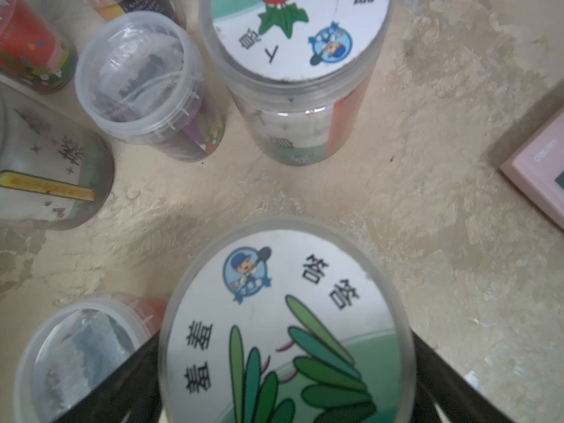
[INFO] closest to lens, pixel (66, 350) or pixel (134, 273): pixel (66, 350)
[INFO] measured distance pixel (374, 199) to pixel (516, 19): 0.168 m
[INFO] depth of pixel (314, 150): 0.157 m
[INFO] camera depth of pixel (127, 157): 0.198 m
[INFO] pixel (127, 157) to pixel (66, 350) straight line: 0.133 m
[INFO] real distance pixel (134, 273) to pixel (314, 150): 0.158 m
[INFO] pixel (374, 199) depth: 0.168 m
